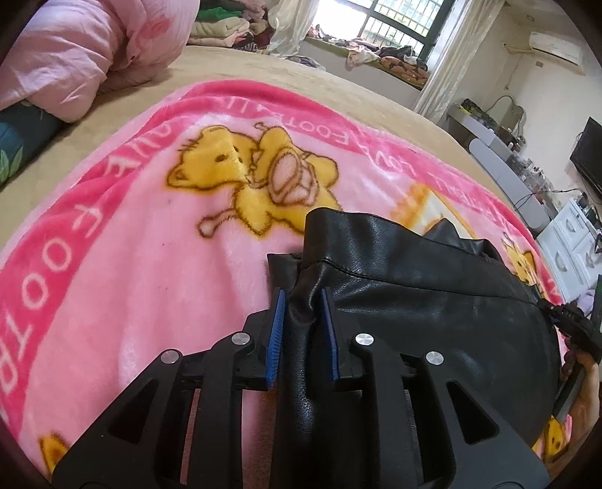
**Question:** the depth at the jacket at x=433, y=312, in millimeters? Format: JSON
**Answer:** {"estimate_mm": 142}

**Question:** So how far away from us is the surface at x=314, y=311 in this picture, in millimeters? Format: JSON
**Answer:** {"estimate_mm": 112}

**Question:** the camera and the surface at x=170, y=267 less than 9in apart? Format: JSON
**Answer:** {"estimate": true}

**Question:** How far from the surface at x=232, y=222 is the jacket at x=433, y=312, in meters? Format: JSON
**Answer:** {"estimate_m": 0.167}

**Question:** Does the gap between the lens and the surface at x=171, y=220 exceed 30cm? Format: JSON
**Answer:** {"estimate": false}

